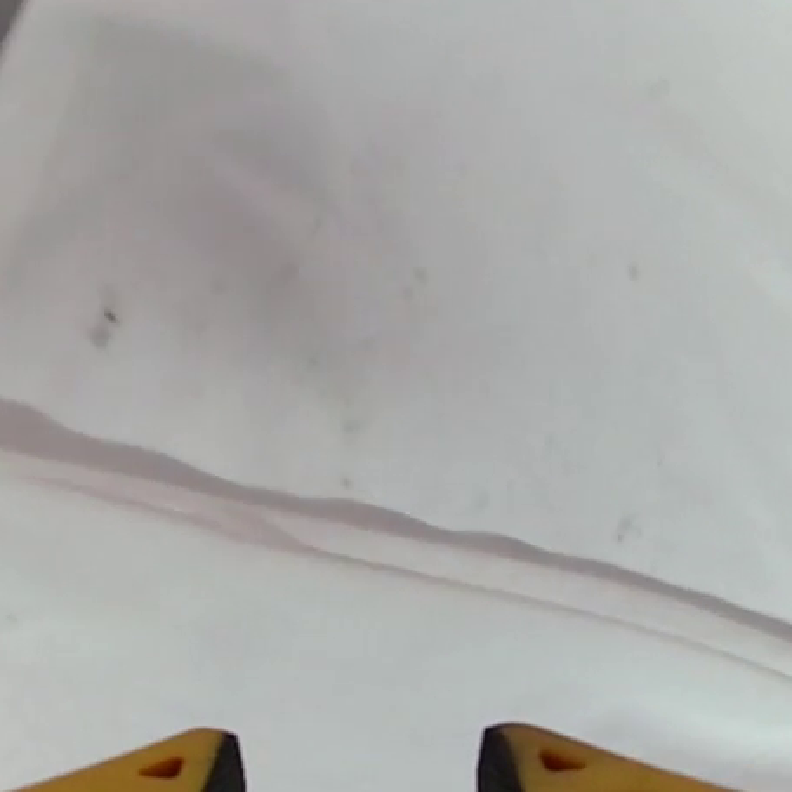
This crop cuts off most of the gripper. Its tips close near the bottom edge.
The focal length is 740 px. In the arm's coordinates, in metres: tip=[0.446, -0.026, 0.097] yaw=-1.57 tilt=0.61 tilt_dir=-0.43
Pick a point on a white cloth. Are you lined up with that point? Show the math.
White cloth: pixel (471, 211)
Where the gripper would land, going straight down: (269, 612)
Gap right in the picture: about 0.055 m
Gap up in the picture: about 0.106 m
Picture right, in the arm's axes = (cos(yaw), sin(yaw)) = (cos(-1.57), sin(-1.57)) = (0.001, -1.000)
Picture up, in the arm's axes = (-sin(yaw), cos(yaw)) = (1.000, 0.001)
Move = gap right * picture right + gap up * picture up = 0.055 * (0.001, -1.000) + 0.106 * (1.000, 0.001) = (0.106, -0.055) m
New position = tip + move = (0.446, -0.026) + (0.106, -0.055) = (0.552, -0.081) m
Length of the move = sqrt(0.106^2 + (-0.055)^2) = 0.119 m
Lined up (within 0.02 m)? 0.119 >= 0.02, so no
